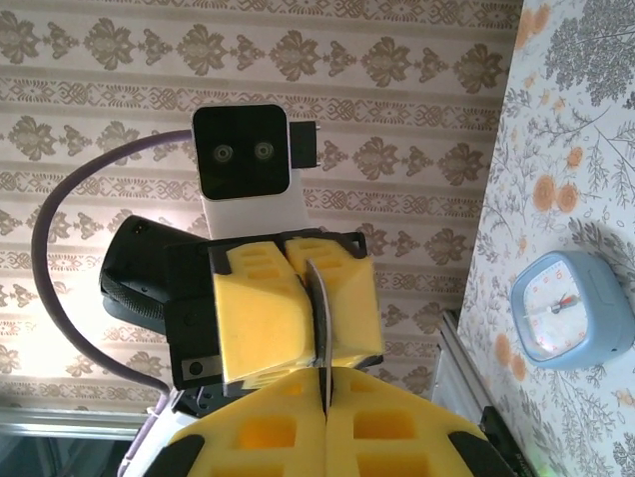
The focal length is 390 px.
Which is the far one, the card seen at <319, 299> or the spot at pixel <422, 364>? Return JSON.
{"value": "spot at pixel <422, 364>"}
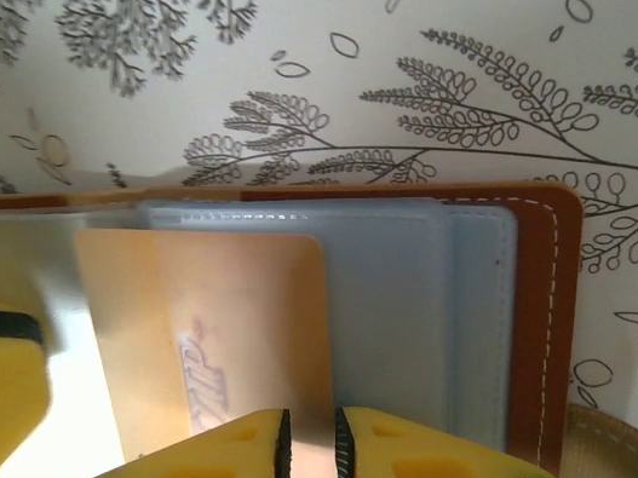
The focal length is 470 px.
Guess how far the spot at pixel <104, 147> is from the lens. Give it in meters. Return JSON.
{"value_m": 0.103}
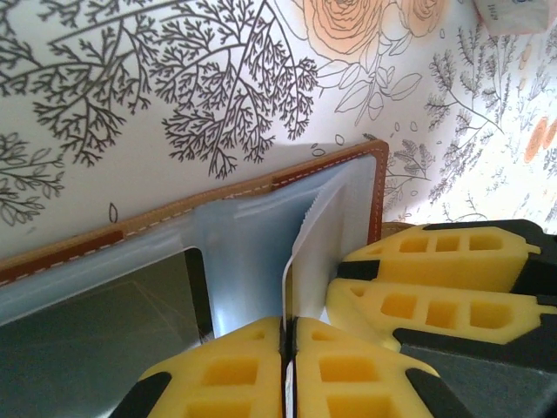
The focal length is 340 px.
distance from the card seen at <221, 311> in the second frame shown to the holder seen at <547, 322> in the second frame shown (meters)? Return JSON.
{"value_m": 0.059}
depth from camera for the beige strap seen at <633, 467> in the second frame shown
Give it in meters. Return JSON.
{"value_m": 0.080}
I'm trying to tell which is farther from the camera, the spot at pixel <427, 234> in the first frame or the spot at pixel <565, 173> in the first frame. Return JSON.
{"value": "spot at pixel <427, 234> in the first frame"}
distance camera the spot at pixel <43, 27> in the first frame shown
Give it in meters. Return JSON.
{"value_m": 0.559}
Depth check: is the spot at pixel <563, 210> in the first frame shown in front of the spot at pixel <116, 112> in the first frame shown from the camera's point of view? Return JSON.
{"value": true}
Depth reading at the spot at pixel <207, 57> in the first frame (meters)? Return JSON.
{"value_m": 0.571}
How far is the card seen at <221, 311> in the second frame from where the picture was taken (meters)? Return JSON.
{"value_m": 0.091}
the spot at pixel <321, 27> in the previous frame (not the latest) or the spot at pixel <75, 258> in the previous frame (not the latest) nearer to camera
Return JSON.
{"value": "spot at pixel <321, 27> in the previous frame (not the latest)"}
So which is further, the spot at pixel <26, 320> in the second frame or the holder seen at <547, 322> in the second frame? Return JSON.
{"value": "spot at pixel <26, 320> in the second frame"}
